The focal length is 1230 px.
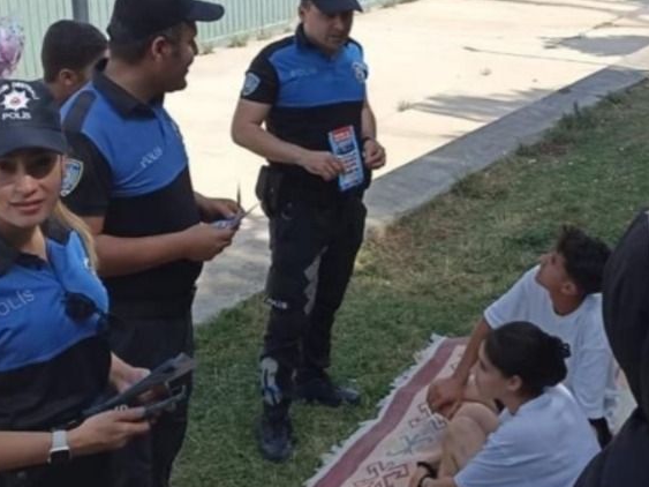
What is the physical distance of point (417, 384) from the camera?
17.2 feet

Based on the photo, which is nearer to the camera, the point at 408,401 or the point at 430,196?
the point at 408,401

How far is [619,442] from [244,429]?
3327 millimetres

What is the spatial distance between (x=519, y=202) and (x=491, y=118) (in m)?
3.29

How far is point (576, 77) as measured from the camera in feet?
41.8

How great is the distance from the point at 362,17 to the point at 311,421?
505 inches

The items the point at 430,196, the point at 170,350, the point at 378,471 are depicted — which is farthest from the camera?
the point at 430,196

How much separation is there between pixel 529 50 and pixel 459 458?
1132 centimetres

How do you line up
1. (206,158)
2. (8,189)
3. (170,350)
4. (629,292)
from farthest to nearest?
1. (206,158)
2. (170,350)
3. (8,189)
4. (629,292)

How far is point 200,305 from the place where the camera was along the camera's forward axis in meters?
6.20

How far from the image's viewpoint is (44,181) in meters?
2.64

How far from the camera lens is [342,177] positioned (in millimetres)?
4666

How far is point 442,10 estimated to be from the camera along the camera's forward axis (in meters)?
17.9

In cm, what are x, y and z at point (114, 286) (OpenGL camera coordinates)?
(-59, -12, -355)

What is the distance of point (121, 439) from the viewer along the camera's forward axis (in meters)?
2.69

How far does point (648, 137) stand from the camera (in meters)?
9.34

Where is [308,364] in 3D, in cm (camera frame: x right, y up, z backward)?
(-7, -50, -513)

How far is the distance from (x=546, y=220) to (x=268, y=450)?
3197mm

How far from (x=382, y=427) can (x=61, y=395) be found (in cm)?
234

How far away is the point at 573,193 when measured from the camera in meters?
7.84

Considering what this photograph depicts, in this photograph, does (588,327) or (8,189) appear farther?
(588,327)

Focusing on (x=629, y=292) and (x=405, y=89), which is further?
(x=405, y=89)

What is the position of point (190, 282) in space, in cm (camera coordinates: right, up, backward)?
(-39, -12, -369)
